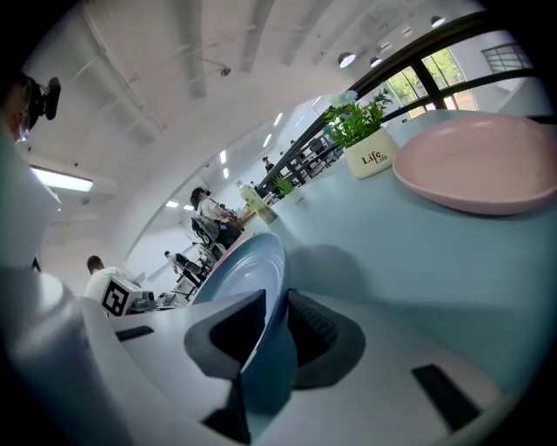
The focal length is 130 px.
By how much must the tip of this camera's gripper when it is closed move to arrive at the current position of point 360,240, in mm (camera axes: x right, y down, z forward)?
(117, -31, 48)

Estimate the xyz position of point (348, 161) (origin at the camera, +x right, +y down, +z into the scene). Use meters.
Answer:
(0.170, -0.149, 0.271)

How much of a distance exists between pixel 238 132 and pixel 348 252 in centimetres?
334.3

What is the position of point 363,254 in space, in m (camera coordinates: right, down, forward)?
(0.102, 0.036, 0.136)

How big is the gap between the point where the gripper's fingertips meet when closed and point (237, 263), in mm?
154

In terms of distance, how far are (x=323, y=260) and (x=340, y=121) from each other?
0.912ft

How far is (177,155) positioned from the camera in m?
2.13

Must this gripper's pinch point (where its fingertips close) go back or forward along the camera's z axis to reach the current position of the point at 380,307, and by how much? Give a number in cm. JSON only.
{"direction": "back", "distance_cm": 2.3}

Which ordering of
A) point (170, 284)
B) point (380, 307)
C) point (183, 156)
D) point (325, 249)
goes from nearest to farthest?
point (380, 307), point (325, 249), point (183, 156), point (170, 284)

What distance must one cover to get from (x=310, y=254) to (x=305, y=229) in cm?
9.0

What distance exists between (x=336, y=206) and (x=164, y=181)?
3.15 meters

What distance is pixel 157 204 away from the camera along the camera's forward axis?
2.12m

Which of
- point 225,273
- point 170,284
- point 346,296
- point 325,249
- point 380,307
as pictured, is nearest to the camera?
point 380,307

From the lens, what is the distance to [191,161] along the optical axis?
2276 mm

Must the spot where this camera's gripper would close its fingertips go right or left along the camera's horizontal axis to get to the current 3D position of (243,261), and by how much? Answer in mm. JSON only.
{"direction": "left", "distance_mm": 56}

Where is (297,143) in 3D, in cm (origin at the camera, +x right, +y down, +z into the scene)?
(18.4, -73.2, 106.4)

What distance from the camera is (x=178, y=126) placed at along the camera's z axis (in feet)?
6.50

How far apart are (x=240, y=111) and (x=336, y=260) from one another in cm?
366.4

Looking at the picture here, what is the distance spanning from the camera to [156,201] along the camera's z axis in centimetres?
210.5

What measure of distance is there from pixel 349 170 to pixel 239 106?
351.6cm

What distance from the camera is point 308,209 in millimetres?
367

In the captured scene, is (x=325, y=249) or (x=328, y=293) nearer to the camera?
(x=328, y=293)

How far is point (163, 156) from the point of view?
199.0 cm

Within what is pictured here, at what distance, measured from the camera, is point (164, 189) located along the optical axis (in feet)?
7.03

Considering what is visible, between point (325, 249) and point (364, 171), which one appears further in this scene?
point (364, 171)

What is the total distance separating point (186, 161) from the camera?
224.0 centimetres

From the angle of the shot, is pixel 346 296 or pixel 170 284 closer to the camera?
pixel 346 296
